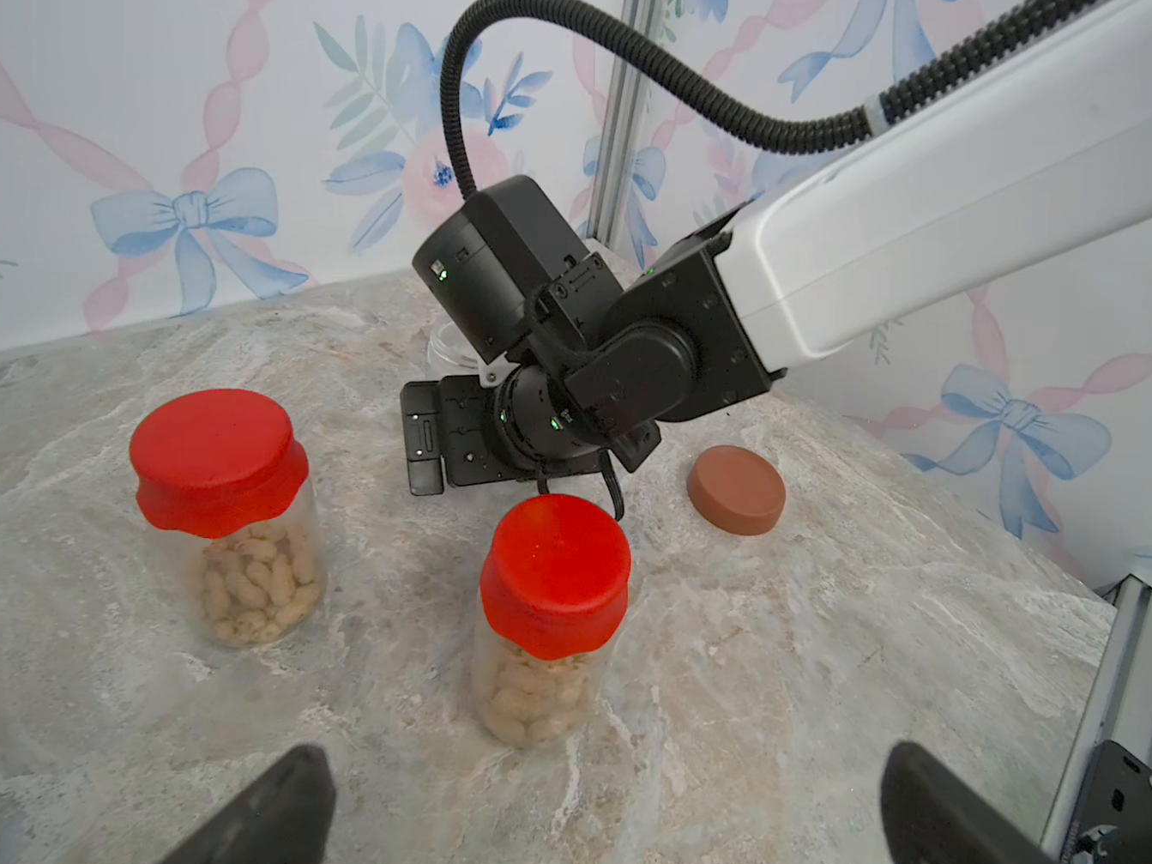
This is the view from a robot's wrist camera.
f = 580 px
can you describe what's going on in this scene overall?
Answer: a white and black robot arm reaches over a marbled surface with two jars of peanuts on it, both topped with red covers. a round brown disc that looks like a lid sits off to the right. the walls behind have a pastel pattern of bows, ribbons and flowers.
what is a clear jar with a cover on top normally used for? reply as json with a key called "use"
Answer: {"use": "storing food or other small items"}
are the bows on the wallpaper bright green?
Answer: no, they're light blue
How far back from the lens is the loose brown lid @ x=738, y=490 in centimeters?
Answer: The loose brown lid @ x=738, y=490 lies at roughly 47.8 cm from the camera.
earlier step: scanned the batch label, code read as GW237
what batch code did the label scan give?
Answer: GW237
